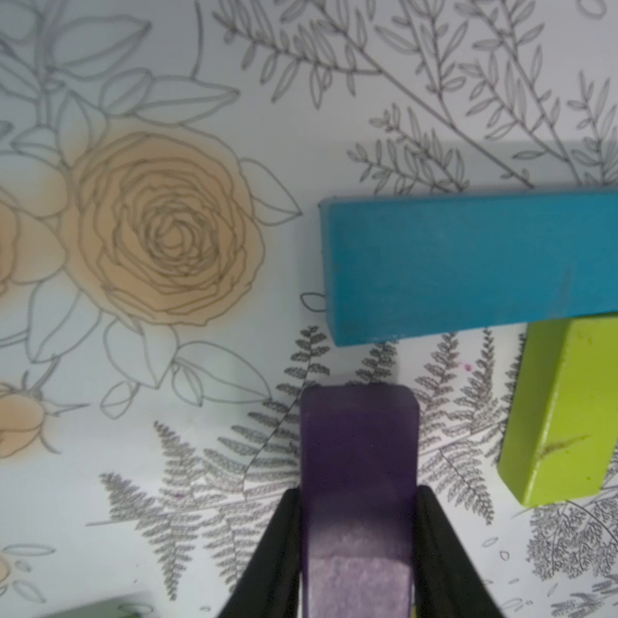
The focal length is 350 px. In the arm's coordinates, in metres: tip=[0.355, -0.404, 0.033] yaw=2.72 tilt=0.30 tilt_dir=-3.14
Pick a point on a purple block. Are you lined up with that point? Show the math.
Purple block: pixel (359, 421)
Spot straight below the gripper: (351, 503)
Offset right in the picture ≈ 0.000 m
Offset up in the picture ≈ 0.029 m
Picture right, in the arm's axes = (cos(yaw), sin(yaw)) = (cos(2.72), sin(2.72)) = (-0.912, 0.409)
Picture up, in the arm's axes = (-sin(yaw), cos(yaw)) = (-0.409, -0.912)
Move = offset right · picture right + offset up · picture up = 0.000 · (-0.912, 0.409) + 0.029 · (-0.409, -0.912) = (-0.012, -0.026) m
Target = tip + move = (0.355, -0.404) + (-0.012, -0.026) = (0.343, -0.430) m
Distance to move = √((-0.012)² + (-0.026)²) = 0.029 m
Lined up (within 0.02 m)? 0.029 ≥ 0.02, so no
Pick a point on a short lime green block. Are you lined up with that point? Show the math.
Short lime green block: pixel (582, 355)
Spot straight below the gripper: (351, 503)
Offset right in the picture ≈ 0.062 m
Offset up in the picture ≈ 0.037 m
Picture right, in the arm's axes = (cos(yaw), sin(yaw)) = (cos(2.72), sin(2.72)) = (-0.912, 0.409)
Picture up, in the arm's axes = (-sin(yaw), cos(yaw)) = (-0.409, -0.912)
Move = offset right · picture right + offset up · picture up = 0.062 · (-0.912, 0.409) + 0.037 · (-0.409, -0.912) = (-0.072, -0.008) m
Target = tip + move = (0.355, -0.404) + (-0.072, -0.008) = (0.283, -0.412) m
Distance to move = √((-0.072)² + (-0.008)²) = 0.072 m
Lined up (within 0.02 m)? 0.072 ≥ 0.02, so no
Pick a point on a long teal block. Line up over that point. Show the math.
Long teal block: pixel (451, 262)
Spot straight below the gripper: (351, 503)
Offset right in the picture ≈ 0.021 m
Offset up in the picture ≈ 0.062 m
Picture right, in the arm's axes = (cos(yaw), sin(yaw)) = (cos(2.72), sin(2.72)) = (-0.912, 0.409)
Picture up, in the arm's axes = (-sin(yaw), cos(yaw)) = (-0.409, -0.912)
Move = offset right · picture right + offset up · picture up = 0.021 · (-0.912, 0.409) + 0.062 · (-0.409, -0.912) = (-0.045, -0.048) m
Target = tip + move = (0.355, -0.404) + (-0.045, -0.048) = (0.310, -0.452) m
Distance to move = √((-0.045)² + (-0.048)²) = 0.066 m
Lined up before moving (within 0.02 m)? 0.066 ≥ 0.02, so no
